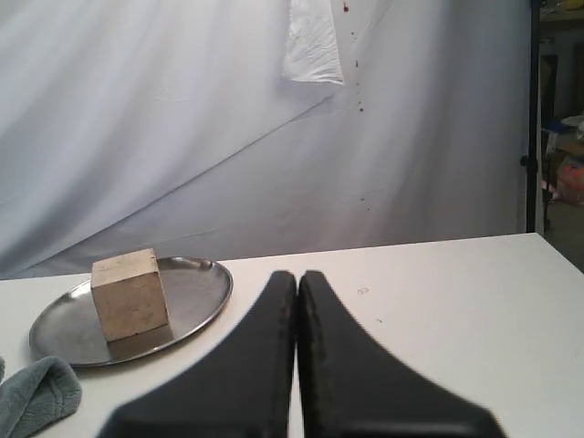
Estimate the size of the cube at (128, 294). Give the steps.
True size ≈ 10.8 cm
Edge pixels: (118, 255), (138, 333)
Size in pixels = √((138 − 118)² + (333 − 255)²) = 81 px
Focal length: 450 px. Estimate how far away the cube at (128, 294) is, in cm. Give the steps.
Depth = focal length × true size ÷ size in pixels = 450 × 10.8 ÷ 81 = 60.0 cm
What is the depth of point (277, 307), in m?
0.093
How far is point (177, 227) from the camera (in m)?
1.308
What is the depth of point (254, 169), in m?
1.258
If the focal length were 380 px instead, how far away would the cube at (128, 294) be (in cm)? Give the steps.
Depth = focal length × true size ÷ size in pixels = 380 × 10.8 ÷ 81 = 50.7 cm
